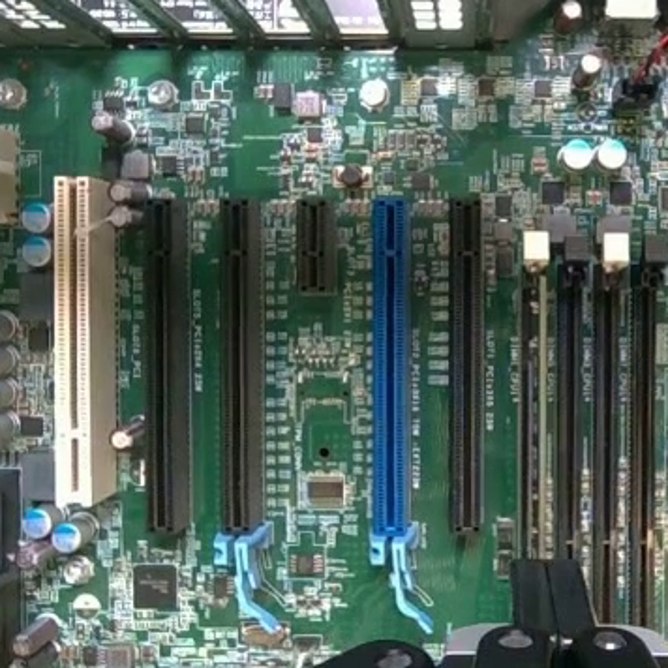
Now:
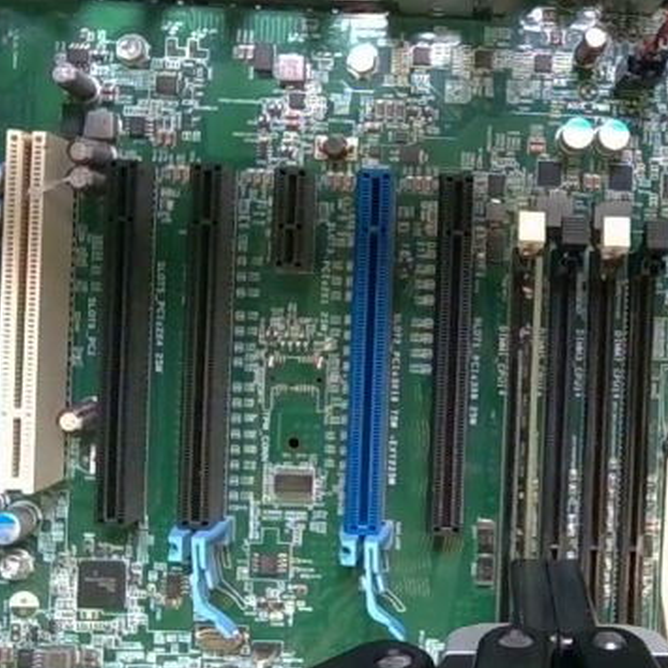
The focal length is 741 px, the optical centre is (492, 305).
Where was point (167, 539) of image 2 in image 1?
[213, 544]
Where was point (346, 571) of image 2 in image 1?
[376, 570]
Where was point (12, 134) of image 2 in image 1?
[58, 180]
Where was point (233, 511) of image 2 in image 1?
[271, 517]
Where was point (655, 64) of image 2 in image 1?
[647, 88]
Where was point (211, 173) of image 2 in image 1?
[238, 207]
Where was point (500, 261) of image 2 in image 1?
[509, 277]
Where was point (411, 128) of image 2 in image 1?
[422, 155]
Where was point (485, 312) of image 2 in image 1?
[496, 325]
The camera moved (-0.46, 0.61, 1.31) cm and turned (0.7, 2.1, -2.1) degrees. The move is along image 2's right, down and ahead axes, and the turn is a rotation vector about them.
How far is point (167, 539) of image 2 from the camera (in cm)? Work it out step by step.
Same point in image 1: (213, 544)
Lens distortion: small
Without the rotation = (213, 544) rotated by (-0.7, -2.1, 2.1) degrees = (171, 547)
Disparity in y = 547 - 539 = 8 px, too small to triangulate
Depth ~ 18.9 cm
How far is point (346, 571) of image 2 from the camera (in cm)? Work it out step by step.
Same point in image 1: (376, 570)
Lens distortion: small
Without the rotation = (376, 570) rotated by (-0.7, -2.1, 2.1) degrees = (337, 577)
Disparity in x = 337 - 346 = -9 px, too small to triangulate
Depth ~ 19.1 cm
